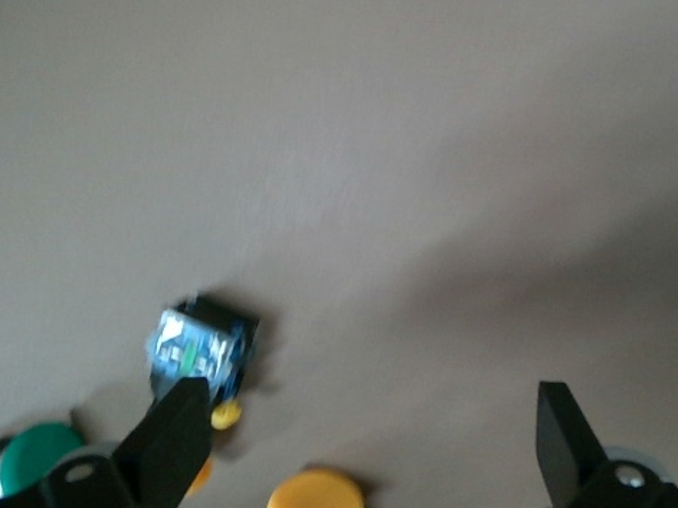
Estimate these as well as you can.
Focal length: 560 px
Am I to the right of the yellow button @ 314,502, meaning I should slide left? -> Yes.
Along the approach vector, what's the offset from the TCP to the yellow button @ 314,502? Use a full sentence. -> The approach-axis offset between the TCP and the yellow button @ 314,502 is 56 mm.
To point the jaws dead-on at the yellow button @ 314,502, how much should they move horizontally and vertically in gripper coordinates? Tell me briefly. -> Go 30 mm to the left and 77 mm down.
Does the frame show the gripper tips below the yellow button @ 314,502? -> No.
